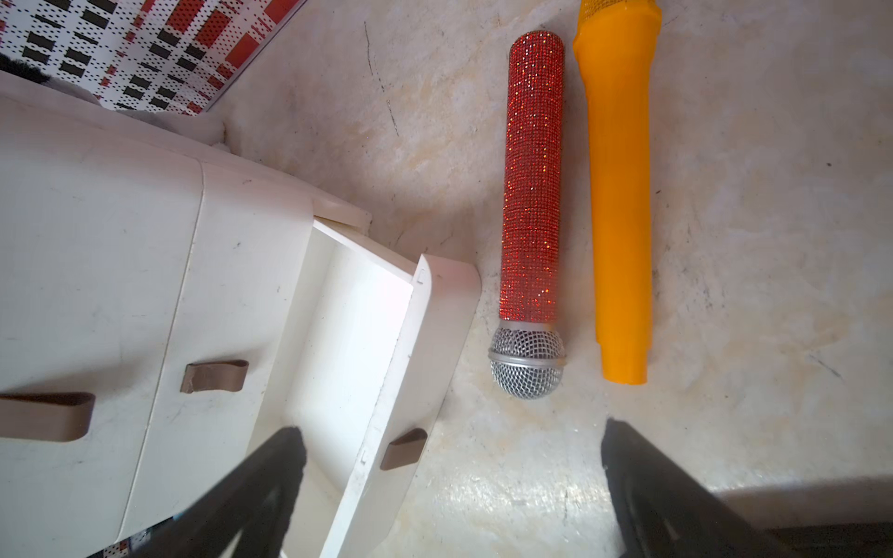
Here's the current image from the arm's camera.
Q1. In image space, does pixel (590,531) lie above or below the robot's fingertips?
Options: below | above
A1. below

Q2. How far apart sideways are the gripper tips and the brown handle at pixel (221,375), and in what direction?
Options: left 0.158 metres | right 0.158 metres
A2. left 0.158 metres

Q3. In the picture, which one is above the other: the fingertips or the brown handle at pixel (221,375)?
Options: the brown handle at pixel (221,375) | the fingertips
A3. the brown handle at pixel (221,375)

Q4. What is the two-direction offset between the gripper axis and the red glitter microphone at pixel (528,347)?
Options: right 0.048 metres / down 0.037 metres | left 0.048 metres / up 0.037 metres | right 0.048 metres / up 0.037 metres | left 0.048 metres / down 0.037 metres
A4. right 0.048 metres / down 0.037 metres

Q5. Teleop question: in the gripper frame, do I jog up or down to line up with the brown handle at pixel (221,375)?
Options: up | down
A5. down

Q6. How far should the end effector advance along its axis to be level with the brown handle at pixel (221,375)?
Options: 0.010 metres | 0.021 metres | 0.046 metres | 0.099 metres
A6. 0.099 metres

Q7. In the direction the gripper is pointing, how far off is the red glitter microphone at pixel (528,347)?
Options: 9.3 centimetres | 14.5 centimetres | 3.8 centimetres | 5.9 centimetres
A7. 9.3 centimetres

